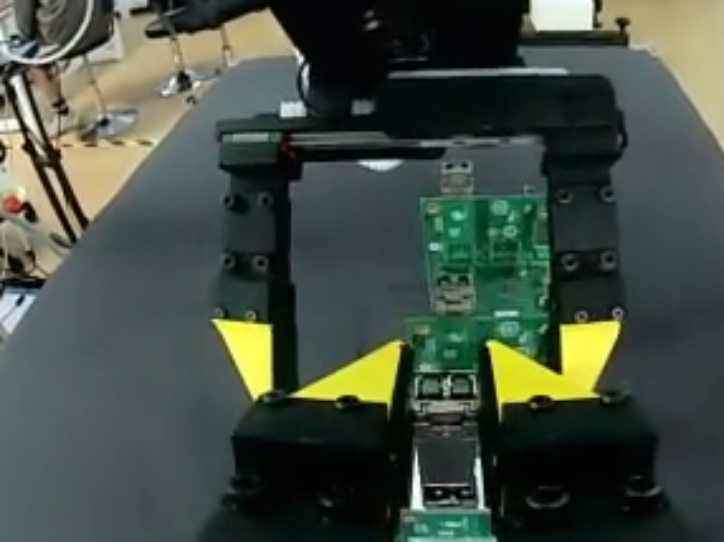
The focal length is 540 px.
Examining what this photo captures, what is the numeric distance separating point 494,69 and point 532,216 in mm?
110

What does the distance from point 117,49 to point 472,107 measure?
409.8cm

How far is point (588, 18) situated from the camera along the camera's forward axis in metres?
2.15

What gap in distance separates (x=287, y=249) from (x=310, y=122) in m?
0.04

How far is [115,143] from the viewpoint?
2.47 meters

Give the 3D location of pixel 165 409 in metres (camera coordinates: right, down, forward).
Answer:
(-0.145, 0.105, 0.367)

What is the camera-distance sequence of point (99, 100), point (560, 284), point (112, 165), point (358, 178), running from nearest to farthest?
point (560, 284), point (358, 178), point (112, 165), point (99, 100)

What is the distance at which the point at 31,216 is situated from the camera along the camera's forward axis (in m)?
2.02

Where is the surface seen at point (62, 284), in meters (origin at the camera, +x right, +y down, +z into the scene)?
(-0.307, 0.030, 0.487)

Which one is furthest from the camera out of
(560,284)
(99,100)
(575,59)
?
(99,100)

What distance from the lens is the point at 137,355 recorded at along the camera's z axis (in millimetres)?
408

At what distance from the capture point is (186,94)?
2754 millimetres

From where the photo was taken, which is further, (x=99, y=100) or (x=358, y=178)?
(x=99, y=100)

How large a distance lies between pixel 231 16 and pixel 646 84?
7.049ft

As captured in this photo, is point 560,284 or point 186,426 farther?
point 186,426

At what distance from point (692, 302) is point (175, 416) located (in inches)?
15.15

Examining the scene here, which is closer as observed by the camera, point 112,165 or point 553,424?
point 553,424

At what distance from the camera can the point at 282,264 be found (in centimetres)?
18.2

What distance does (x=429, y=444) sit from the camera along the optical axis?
0.13 meters

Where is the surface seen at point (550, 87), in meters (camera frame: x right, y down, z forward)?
(0.058, -0.056, 0.150)

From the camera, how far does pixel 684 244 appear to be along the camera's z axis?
0.39 m

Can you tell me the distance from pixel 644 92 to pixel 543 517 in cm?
66.3

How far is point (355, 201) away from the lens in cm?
51.4
